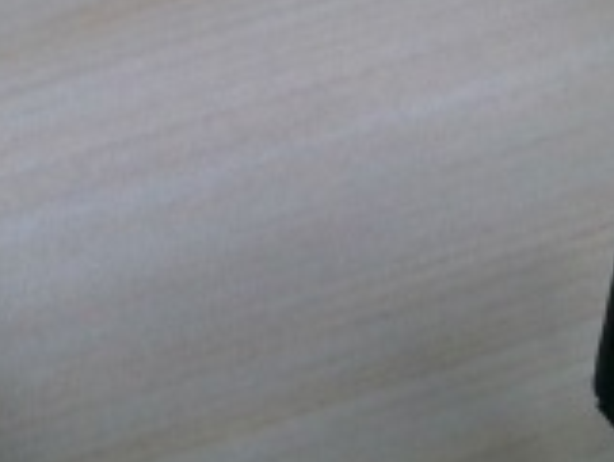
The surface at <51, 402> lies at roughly 11 centimeters from the camera.
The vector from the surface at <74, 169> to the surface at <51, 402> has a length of 4 centimeters.
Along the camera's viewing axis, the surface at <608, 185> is 13 centimeters out.
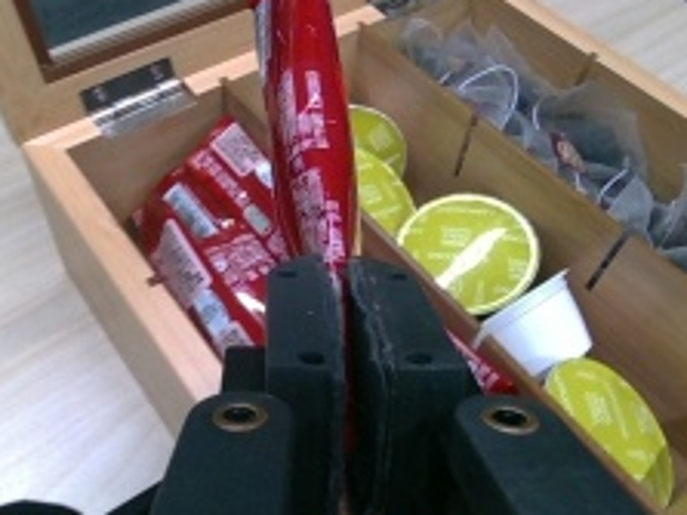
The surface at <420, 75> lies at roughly 28 centimeters from the camera.
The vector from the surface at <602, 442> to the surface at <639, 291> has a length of 6 centimeters.
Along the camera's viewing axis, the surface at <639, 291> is 24 centimeters out.
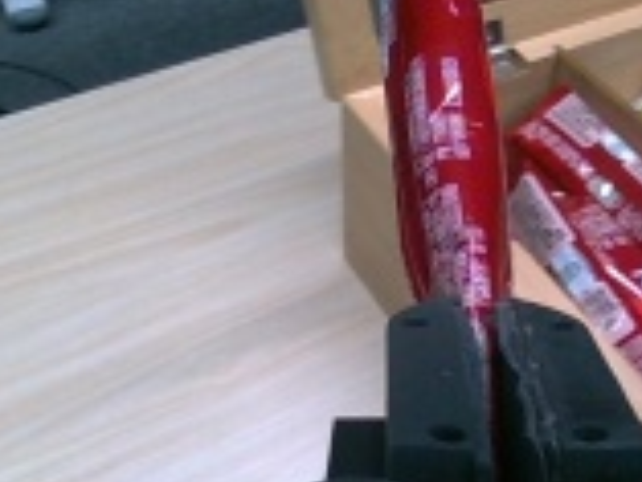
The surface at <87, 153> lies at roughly 40 centimeters from the camera.
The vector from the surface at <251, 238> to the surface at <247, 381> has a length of 7 centimeters.
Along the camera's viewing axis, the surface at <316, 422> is 29 centimeters out.
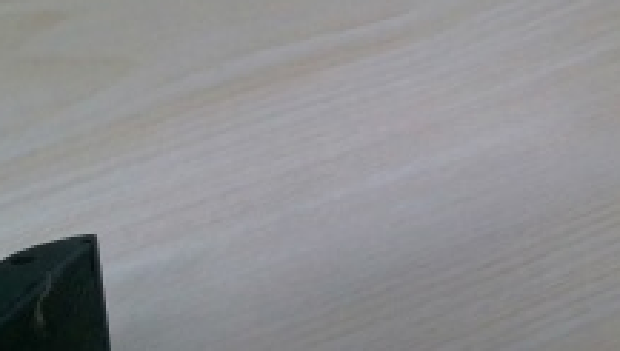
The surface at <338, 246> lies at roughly 13 centimeters from the camera.
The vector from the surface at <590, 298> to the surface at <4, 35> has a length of 15 centimeters.
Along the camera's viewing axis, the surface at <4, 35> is 16 centimeters out.
